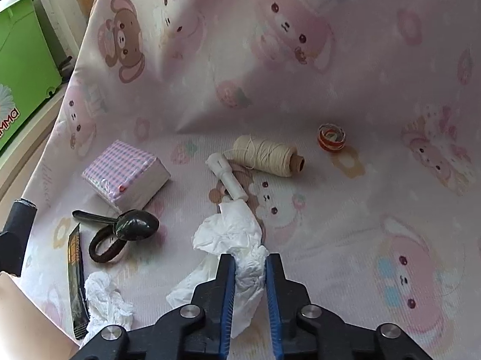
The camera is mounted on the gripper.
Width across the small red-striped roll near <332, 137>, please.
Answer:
2.4 centimetres
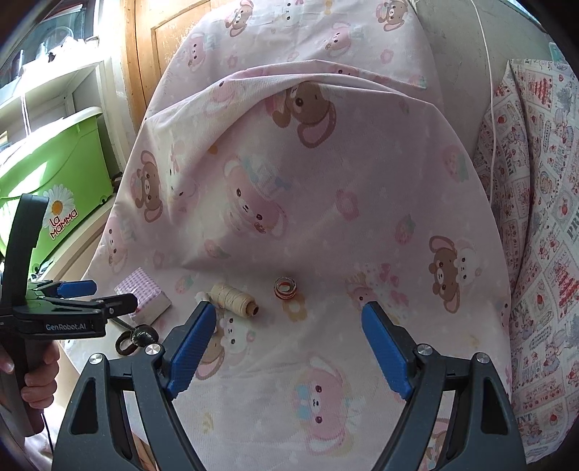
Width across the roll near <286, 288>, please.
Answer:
2.4 centimetres
